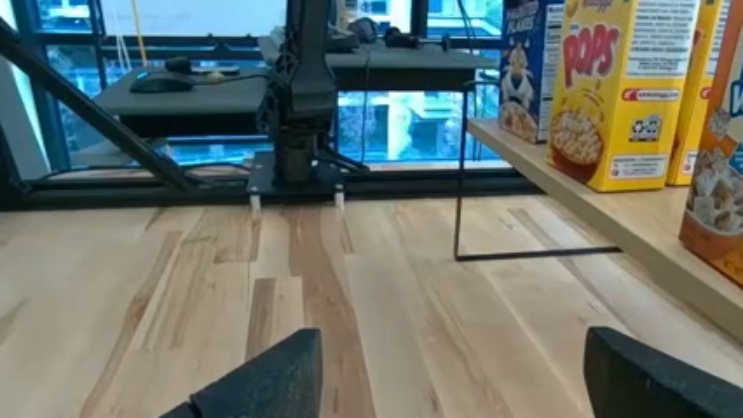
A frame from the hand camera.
Query: How far does the TCP still need to travel forward to reach the level of the blue box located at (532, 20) in cm? Just the number.
Result: 37.4
Query: I need to center on the blue box. Shift left or right?
Result: right
